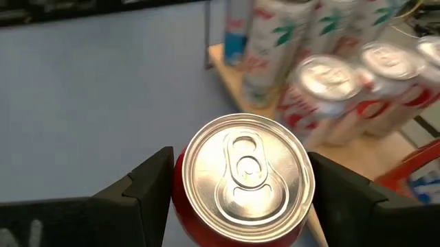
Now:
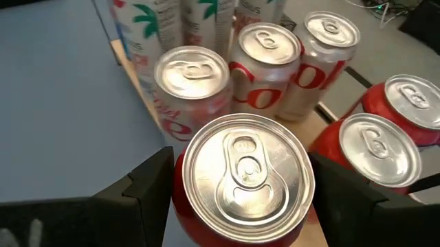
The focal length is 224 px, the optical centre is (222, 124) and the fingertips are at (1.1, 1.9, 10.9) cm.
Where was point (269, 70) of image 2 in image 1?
[387, 84]
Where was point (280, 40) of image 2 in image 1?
[396, 59]
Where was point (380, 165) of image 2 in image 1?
out of view
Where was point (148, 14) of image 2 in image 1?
[287, 26]
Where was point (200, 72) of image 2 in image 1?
[336, 77]
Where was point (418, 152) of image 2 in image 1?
out of view
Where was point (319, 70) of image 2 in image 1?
[427, 90]
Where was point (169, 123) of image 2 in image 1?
[298, 119]
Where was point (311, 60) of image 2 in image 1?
[422, 80]
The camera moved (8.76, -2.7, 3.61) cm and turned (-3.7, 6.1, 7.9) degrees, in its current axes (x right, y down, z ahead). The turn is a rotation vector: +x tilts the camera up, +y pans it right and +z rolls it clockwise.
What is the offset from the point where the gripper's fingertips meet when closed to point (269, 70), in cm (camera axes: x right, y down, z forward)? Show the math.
Match in image 1: (387, 84)
Lens distortion: small
With the camera's turn undone = (387, 84) rotated by (3.7, -6.1, -7.9) degrees = (348, 52)
Disparity in x = 348 − 269 = 79 px
Pixels from centre = 348 − 222 = 126 px
Depth = (focal length × move right − pixels from centre × move ahead) / disparity = (224 × 8.76 − 126 × 3.61) / 79 = (1962.24 − 454.86) / 79 = 1507.38 / 79 = 19.1 cm
Right of the camera = (x − centre x) × depth / focal length = (269 − 222) × 19.1 / 224 = 4.0 cm
Down from the camera = (y − centre y) × depth / focal length = (70 − 124) × 19.1 / 224 = -4.6 cm
Offset = (right, down, depth) − fingertips = (4.0, -4.6, 19.1) − (1.1, 1.9, 10.9) = (2.9, -6.5, 8.2) cm
Between the fingers? no
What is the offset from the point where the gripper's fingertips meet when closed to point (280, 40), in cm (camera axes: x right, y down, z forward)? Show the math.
Match in image 1: (396, 59)
Lens distortion: small
With the camera's turn undone = (396, 59) rotated by (3.7, -6.1, -7.9) degrees = (353, 27)
Disparity in x = 353 − 280 = 73 px
Pixels from centre = 353 − 222 = 131 px
Depth = (focal length × move right − pixels from centre × move ahead) / disparity = (224 × 8.76 − 131 × 3.61) / 73 = (1962.24 − 472.91) / 73 = 1489.33 / 73 = 20.4 cm
Right of the camera = (x − centre x) × depth / focal length = (280 − 222) × 20.4 / 224 = 5.3 cm
Down from the camera = (y − centre y) × depth / focal length = (40 − 124) × 20.4 / 224 = -7.6 cm
Offset = (right, down, depth) − fingertips = (5.3, -7.6, 20.4) − (1.1, 1.9, 10.9) = (4.2, -9.5, 9.5) cm
Between the fingers? no
